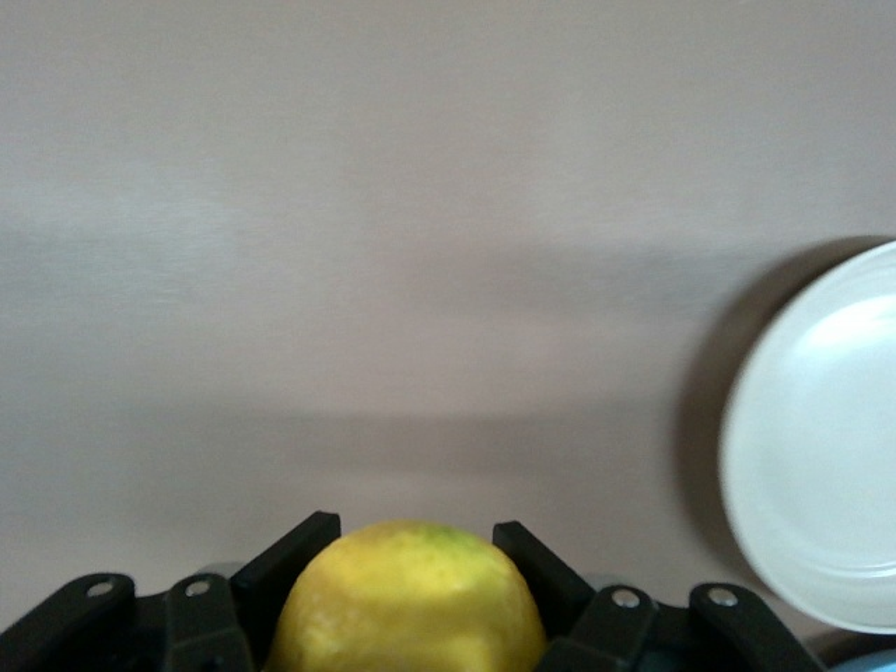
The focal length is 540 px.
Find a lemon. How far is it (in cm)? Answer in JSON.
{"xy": [406, 602], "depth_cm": 10.4}
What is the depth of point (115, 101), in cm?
23.2
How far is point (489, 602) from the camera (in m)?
0.108
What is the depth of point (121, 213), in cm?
23.9
